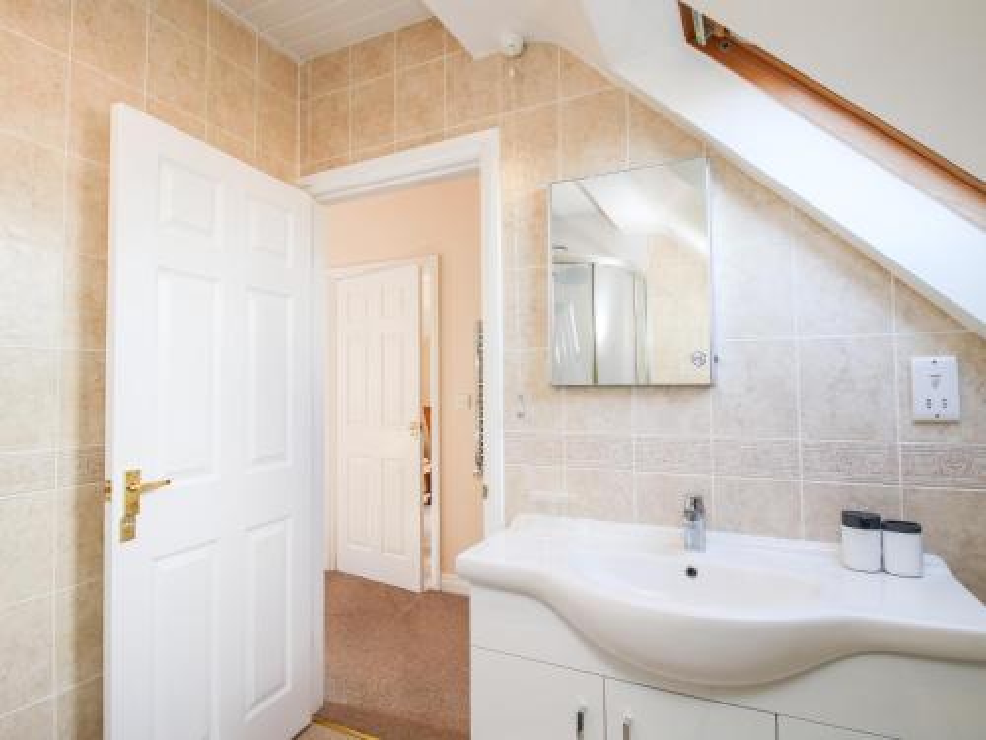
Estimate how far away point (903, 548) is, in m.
1.018
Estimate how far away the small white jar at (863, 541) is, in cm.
106.1
